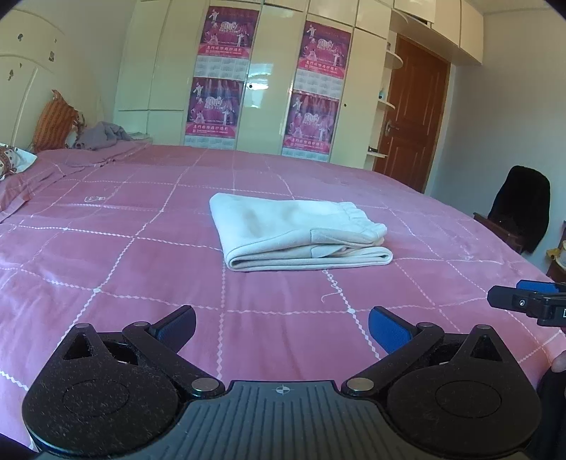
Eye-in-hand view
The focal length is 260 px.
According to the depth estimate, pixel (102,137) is 38.9 inches from the camera.
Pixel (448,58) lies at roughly 82.2 inches from the camera.
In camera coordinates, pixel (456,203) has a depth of 96.4 inches.
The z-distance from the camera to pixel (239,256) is 15.4 inches.
